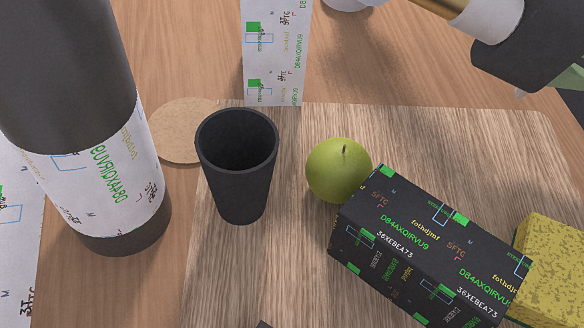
(1) Check whether the distance from the camera to pixel [223, 159] is below 800mm.
Solution: Yes.
(2) Tell me the distance between the sponge at [552, 277] and the box at [426, 255]. Give it in mm. No need to be exact. Digits only.
Solution: 126
(3) Where along the depth axis is the cup at [238, 151], counting from the camera? Give it in mm. No need to be exact. Digits only.
Solution: 426
(4) Find the distance between the coaster at [179, 129] and the camera. Give it in mm. No need to be exact. Digits only.
Solution: 498
(5) What's the z-distance of the sponge at [552, 277] from the camera? Give it in mm. No need to be exact. Digits only.
Solution: 391
